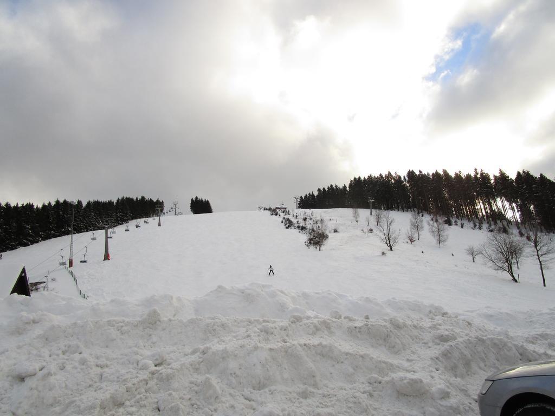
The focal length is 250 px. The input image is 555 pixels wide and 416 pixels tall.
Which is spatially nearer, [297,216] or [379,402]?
[379,402]

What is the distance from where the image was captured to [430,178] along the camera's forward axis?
72.4 meters

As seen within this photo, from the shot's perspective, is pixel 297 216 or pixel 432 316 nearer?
pixel 432 316

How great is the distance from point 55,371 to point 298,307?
4.95 metres

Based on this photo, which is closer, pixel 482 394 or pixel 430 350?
pixel 482 394

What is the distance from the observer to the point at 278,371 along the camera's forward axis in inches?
171

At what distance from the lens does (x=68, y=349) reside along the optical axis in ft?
15.6

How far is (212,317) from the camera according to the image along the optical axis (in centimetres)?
612

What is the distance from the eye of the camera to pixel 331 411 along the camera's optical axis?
140 inches

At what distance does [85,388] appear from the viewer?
3.96 metres

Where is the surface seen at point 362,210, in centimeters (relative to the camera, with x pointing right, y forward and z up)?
(2663, 7931, -94)

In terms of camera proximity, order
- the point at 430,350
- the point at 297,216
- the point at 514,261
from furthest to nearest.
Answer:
the point at 297,216
the point at 514,261
the point at 430,350

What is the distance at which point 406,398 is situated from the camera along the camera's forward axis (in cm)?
387

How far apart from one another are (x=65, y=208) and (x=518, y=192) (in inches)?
4191

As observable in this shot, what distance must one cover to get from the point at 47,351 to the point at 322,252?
91.7 feet

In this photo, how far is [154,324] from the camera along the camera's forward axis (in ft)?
18.8

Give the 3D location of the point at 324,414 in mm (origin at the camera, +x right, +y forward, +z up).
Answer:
(652, 3512, -2867)

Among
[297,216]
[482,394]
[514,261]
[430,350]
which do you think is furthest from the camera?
[297,216]

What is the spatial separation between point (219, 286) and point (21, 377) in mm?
4624

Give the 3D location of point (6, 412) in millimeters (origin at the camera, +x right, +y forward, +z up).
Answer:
(-3776, 3523, -2854)

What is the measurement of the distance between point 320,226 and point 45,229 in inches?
2498

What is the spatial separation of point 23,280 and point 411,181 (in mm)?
84392

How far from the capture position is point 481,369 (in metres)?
4.86
